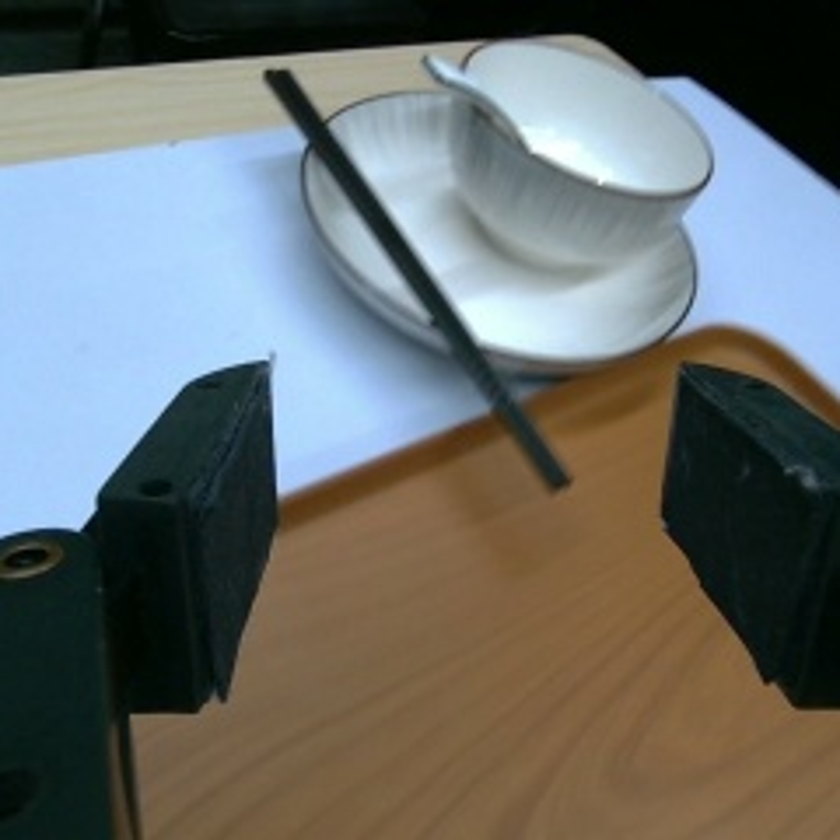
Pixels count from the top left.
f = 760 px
Tell me the width of the white bowl @ (579, 197) in the real world. Report lengths in cm.
10.7cm
Depth comparison between the white bowl @ (579, 197) and the black chopstick: which is farther?
the black chopstick
Estimate the camera's range to the white plate. Report lengths in cm.
33.1cm
Roughly how far is the white bowl @ (579, 197) from the white plate @ (554, 320) in the actual scene, in cm?
5.9cm
